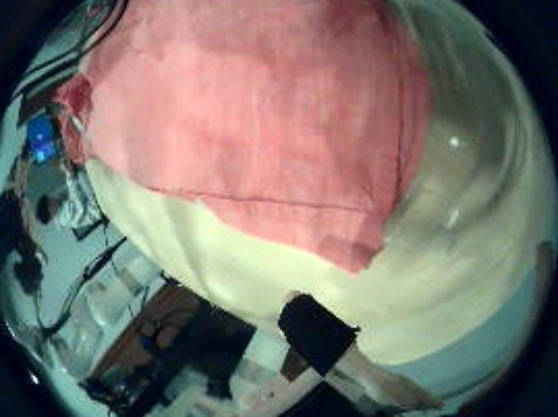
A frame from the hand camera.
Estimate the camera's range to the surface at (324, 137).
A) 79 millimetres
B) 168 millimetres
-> A
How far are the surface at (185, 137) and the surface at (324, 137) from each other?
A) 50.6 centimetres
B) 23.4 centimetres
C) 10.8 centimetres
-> C
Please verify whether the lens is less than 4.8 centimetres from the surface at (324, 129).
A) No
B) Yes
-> A
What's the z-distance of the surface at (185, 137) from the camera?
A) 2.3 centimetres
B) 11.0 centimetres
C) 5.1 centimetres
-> B
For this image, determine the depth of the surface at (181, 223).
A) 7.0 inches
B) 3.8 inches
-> A
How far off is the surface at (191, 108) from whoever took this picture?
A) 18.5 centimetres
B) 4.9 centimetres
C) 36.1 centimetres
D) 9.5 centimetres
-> D
